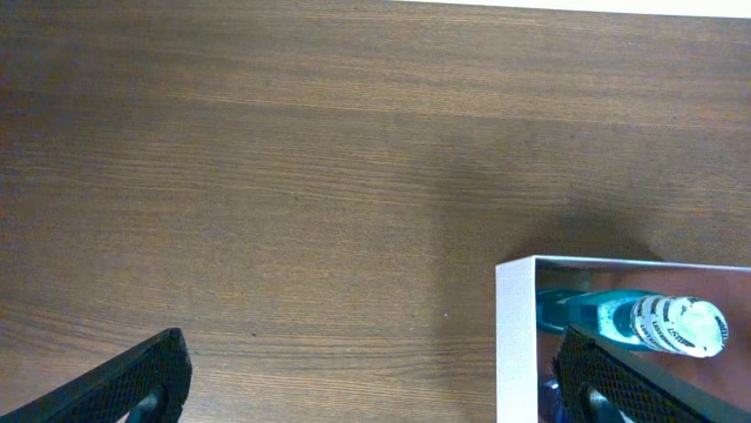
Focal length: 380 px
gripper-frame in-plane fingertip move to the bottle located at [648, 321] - right: 0.158 m, down: 0.081 m
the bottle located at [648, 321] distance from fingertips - 0.203 m
